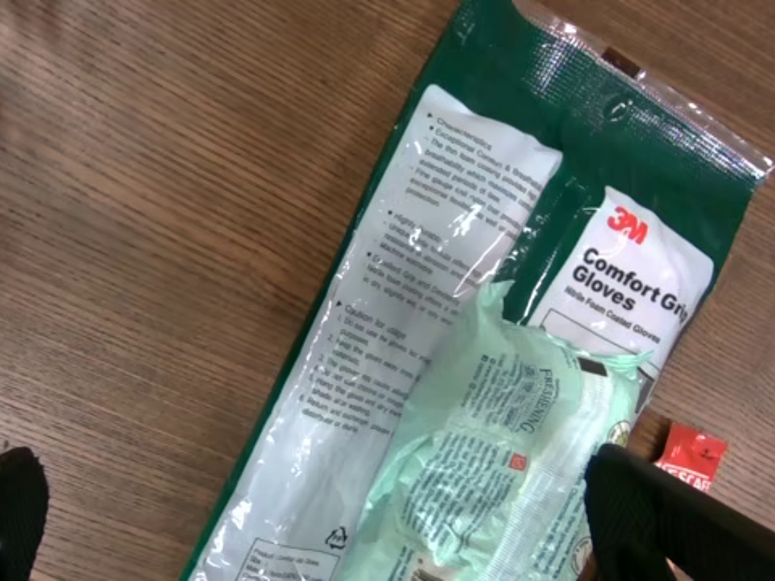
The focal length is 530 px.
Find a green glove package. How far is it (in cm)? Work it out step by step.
Pixel: (564, 184)
Edges: (329, 277), (632, 420)
Size in the image = √((632 − 329)² + (420 − 277)²) = 335 px
Actual size ≈ 10.8 cm
Distance from the camera = focal length × actual size / size in the image = 530 × 10.8 / 335 = 17.1 cm
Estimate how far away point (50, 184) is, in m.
0.167
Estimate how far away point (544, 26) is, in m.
0.182
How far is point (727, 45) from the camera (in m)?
0.193
